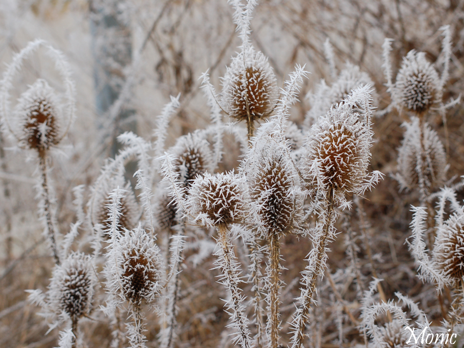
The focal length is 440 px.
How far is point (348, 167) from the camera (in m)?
0.29
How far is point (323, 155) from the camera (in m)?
0.29
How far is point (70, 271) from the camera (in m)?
0.37
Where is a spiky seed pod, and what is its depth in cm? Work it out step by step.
Position in the image: (338, 151)
Endpoints: (334, 192), (342, 105)
Apparent size = √((342 − 334)² + (192 − 105)²) = 87 px
Real size ≈ 5.7 cm
Distance from the camera = focal length × real size / apparent size = 440 × 5.7 / 87 = 28.8 cm
